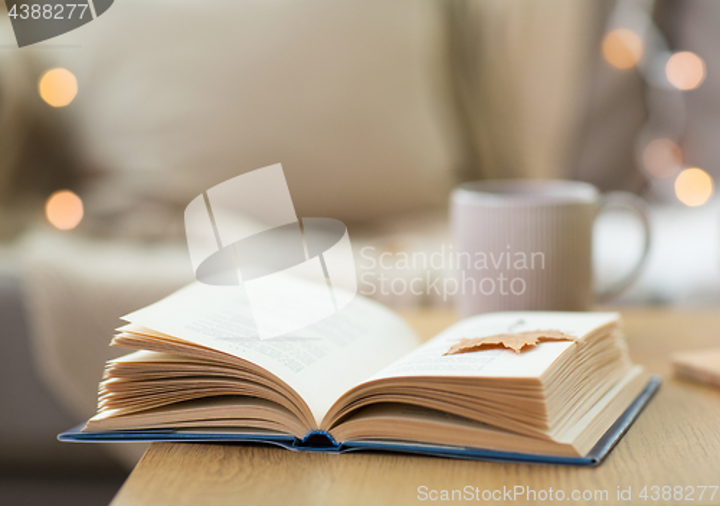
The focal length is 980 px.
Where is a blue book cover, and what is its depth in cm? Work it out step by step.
Pixel: (373, 446)
Edges: (58, 437), (628, 428)
Apparent span = sqrt((628 - 58)^2 + (437 - 428)^2) = 570 px
True span ≈ 26.9 cm
Depth = focal length * true span / apparent span = 980 * 26.9 / 570 = 46.2 cm
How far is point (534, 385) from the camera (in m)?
0.43
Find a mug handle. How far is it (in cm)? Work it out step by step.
Pixel: (644, 219)
Edges: (619, 293), (630, 193)
Apparent span = sqrt((630 - 619)^2 + (293 - 193)^2) = 101 px
True span ≈ 6.4 cm
Depth = focal length * true span / apparent span = 980 * 6.4 / 101 = 62.1 cm
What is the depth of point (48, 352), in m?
0.77
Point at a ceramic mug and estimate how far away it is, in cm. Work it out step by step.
Pixel: (532, 244)
Edges: (454, 253), (648, 232)
Apparent span = sqrt((648 - 454)^2 + (253 - 232)^2) = 195 px
True span ≈ 12.0 cm
Depth = focal length * true span / apparent span = 980 * 12.0 / 195 = 60.3 cm
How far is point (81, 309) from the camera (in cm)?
75.8
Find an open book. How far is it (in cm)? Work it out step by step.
Pixel: (367, 382)
Edges: (108, 374), (648, 391)
Apparent span = sqrt((648 - 108)^2 + (391 - 374)^2) = 540 px
True span ≈ 25.7 cm
Depth = focal length * true span / apparent span = 980 * 25.7 / 540 = 46.6 cm
